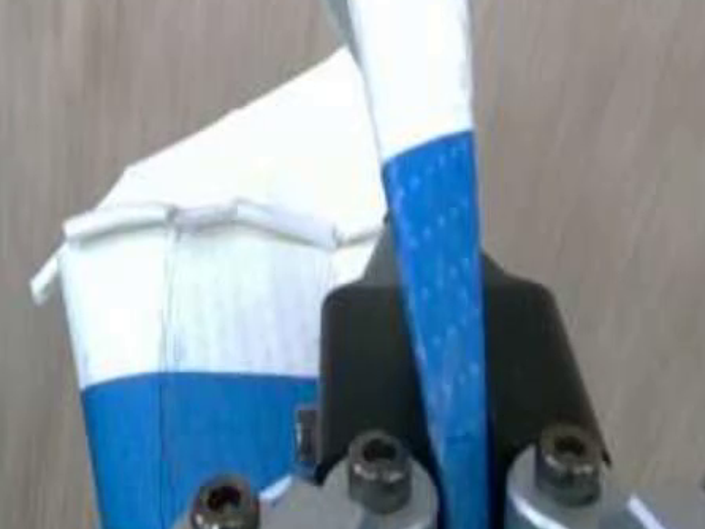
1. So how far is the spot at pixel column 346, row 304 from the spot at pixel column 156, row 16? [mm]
About 135 mm, straight-line.
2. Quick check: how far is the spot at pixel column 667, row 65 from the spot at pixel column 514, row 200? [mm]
Estimated: 49 mm.
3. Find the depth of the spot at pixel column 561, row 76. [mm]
I'd say 209 mm.
